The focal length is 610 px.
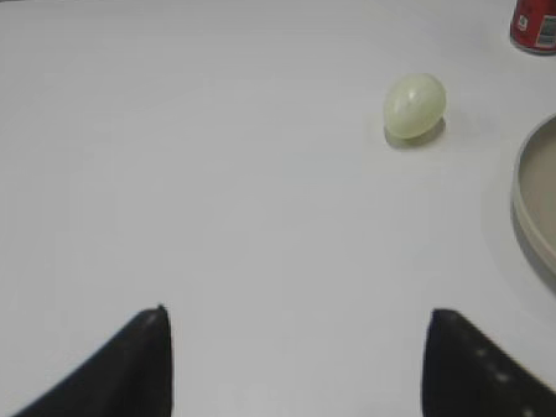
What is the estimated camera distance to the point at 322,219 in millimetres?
422

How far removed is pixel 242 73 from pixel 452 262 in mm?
259

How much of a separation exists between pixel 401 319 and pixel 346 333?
0.035 meters

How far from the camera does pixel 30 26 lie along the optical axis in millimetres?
612

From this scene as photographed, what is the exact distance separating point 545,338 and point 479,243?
2.90 inches

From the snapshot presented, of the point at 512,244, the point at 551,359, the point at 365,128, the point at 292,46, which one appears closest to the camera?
the point at 551,359

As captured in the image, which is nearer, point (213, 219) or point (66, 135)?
point (213, 219)

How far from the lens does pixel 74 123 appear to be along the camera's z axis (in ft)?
1.662

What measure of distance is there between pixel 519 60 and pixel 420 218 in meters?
0.217

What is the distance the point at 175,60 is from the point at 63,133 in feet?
0.412

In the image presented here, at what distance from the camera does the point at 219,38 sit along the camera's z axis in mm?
579

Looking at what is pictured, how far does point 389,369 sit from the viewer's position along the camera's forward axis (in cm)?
34.8

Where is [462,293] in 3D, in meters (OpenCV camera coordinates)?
(0.114, 0.052, 0.377)

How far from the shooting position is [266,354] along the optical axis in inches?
14.08

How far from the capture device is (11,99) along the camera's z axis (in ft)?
1.749

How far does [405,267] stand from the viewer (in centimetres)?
39.2

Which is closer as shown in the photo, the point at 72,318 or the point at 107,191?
the point at 72,318

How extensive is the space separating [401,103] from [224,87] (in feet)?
0.534

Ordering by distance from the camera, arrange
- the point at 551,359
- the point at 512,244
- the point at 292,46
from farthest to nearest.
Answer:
the point at 292,46
the point at 512,244
the point at 551,359

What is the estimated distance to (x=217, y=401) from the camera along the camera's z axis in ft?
1.123

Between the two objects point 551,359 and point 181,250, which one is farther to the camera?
point 181,250

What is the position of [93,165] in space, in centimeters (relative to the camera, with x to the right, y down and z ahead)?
(-14.2, -3.4, 47.1)

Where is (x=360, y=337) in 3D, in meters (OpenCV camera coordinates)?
(0.049, 0.076, 0.361)
